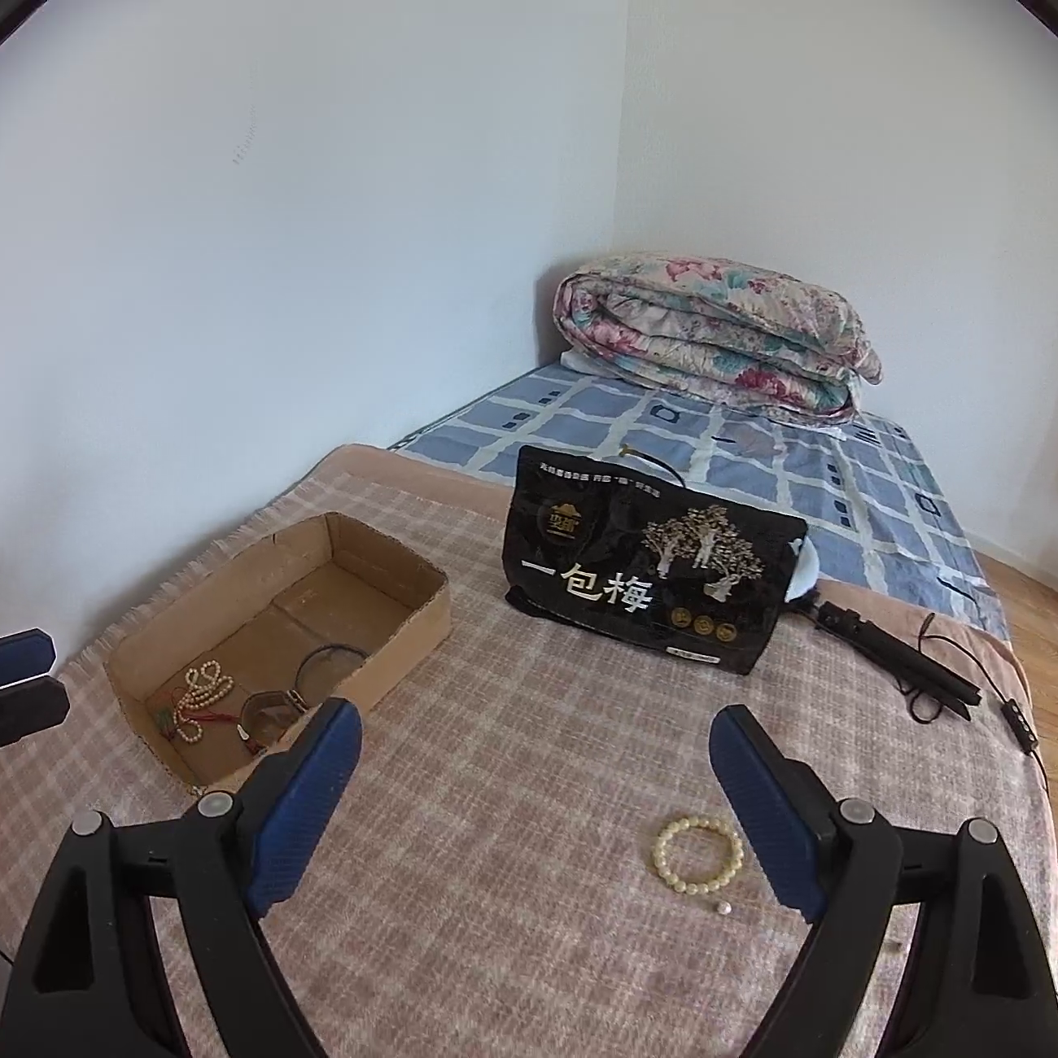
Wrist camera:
Prompt: Of the two, the pinkish-beige checked blanket near <478, 902> and the cardboard box near <329, 578>, which one is farther back?
A. the cardboard box B. the pinkish-beige checked blanket
Response: A.

Prompt: Give the true size of the black snack bag near <609, 548> along its longest axis.
A. 0.157 metres B. 0.232 metres
Response: B.

Prompt: depth from camera for the black snack bag near <609, 548>
A. 0.396 metres B. 0.625 metres
Response: A.

